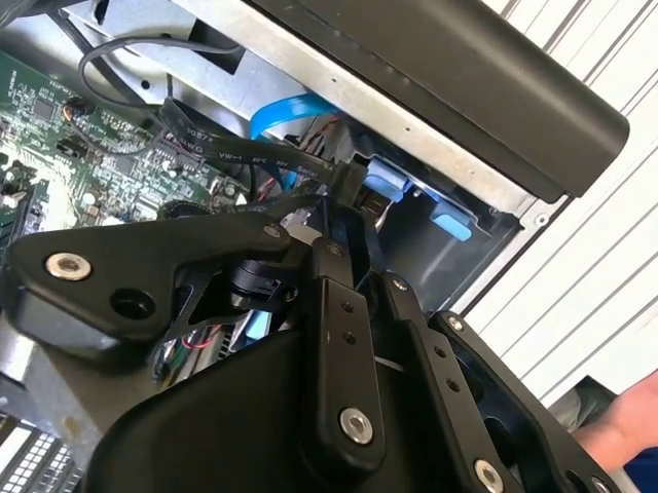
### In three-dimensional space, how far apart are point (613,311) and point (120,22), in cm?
43.7 cm

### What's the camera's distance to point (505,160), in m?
0.138 m

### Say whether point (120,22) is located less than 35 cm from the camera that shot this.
yep

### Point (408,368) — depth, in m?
0.093 m

